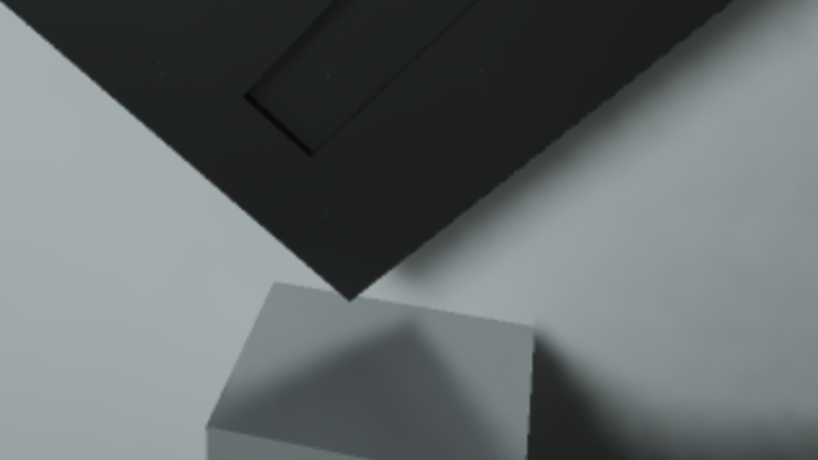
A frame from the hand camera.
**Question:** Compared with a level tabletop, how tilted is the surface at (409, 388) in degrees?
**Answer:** 90

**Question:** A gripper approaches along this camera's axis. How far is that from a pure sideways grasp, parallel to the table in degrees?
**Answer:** 56

